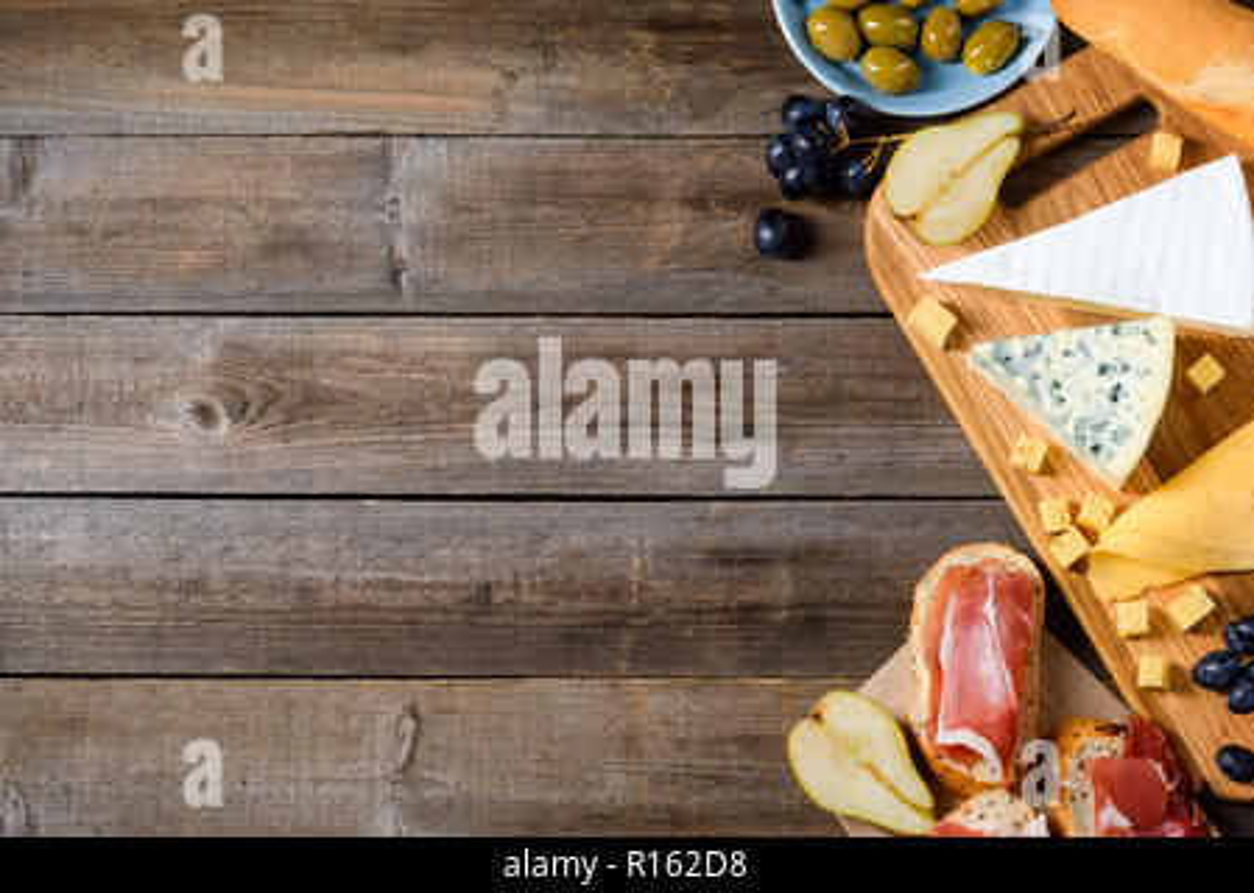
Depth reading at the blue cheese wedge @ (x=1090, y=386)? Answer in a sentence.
Relative to the camera, the blue cheese wedge @ (x=1090, y=386) sits at a depth of 81.9 cm.
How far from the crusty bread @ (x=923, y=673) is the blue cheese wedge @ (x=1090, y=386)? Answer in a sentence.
The straight-line distance between the blue cheese wedge @ (x=1090, y=386) and the crusty bread @ (x=923, y=673) is 15.5 cm.
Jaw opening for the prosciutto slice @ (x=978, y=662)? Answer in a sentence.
A grasp on the prosciutto slice @ (x=978, y=662) requires a jaw opening of about 4.6 cm.
